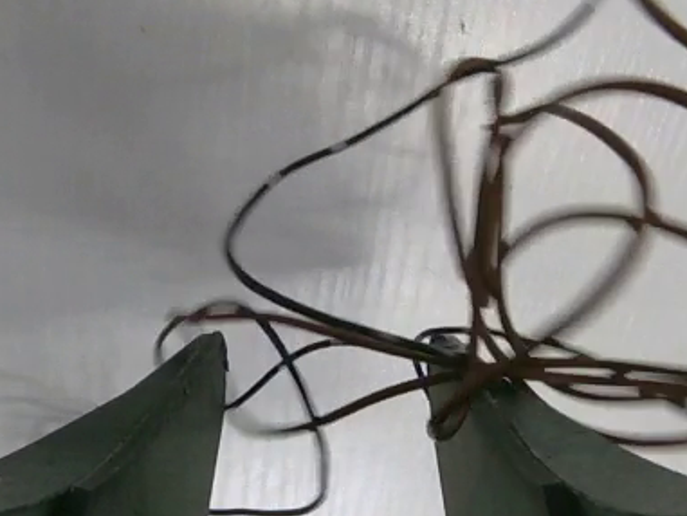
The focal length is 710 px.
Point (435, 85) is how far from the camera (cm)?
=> About 15.7 centimeters.
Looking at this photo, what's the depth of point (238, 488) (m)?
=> About 0.187 meters.
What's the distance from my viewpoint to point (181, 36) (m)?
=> About 0.141 meters.
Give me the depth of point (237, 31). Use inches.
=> About 5.6 inches.
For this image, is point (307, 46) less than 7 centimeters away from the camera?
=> No.
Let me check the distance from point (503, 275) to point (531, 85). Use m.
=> About 0.047 meters.
